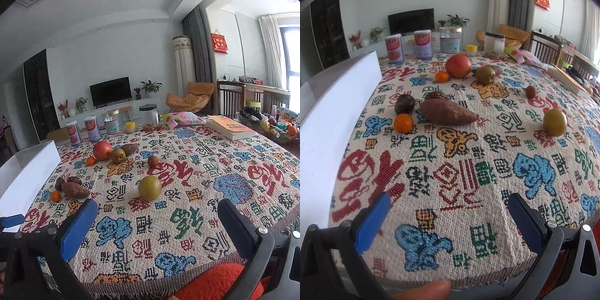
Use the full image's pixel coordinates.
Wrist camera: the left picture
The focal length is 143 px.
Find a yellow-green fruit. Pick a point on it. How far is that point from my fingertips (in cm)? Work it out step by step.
Where the fingertips would meet: pixel (157, 197), depth ~ 12.9 cm
Yellow-green fruit: pixel (150, 187), depth ~ 27.7 cm
Ahead = object depth - fingertip depth = 27.7 - 12.9 = 14.8 cm
Right of the fingertips ~ -1.4 cm
Down from the fingertips ~ 2.1 cm
Straight-line distance = sqrt(ahead**2 + right**2 + down**2) = sqrt(14.8**2 + (-1.4)**2 + 2.1**2) = 15.0 cm
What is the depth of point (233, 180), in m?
0.31
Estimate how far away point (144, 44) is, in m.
2.31
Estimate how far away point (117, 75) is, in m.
2.58
